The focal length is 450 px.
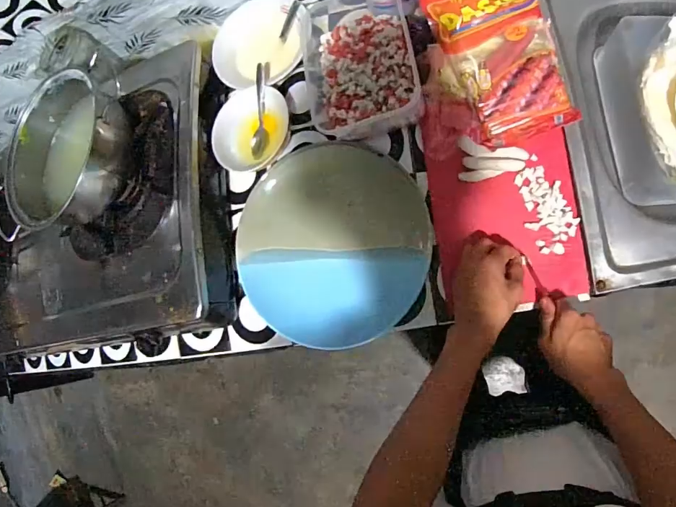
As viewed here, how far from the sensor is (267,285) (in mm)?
591

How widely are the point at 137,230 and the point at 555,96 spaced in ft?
1.838

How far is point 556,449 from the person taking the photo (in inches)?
15.27

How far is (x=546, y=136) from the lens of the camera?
19.90 inches

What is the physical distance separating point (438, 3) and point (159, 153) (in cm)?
40.0

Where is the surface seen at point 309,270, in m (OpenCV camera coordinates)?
(-0.037, 0.021, 0.570)

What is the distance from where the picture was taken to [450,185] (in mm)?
551

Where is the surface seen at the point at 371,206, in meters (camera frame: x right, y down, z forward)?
(0.040, -0.057, 0.542)

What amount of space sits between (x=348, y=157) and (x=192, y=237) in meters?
0.217

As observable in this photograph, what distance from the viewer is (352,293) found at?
0.552m

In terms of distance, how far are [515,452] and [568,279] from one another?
22.8cm

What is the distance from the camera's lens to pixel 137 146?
55.6 cm

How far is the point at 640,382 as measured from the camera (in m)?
1.044

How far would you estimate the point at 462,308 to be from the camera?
1.500 ft

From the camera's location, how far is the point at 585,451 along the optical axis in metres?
0.374

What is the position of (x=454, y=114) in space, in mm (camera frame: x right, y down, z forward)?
(141, -179, 533)
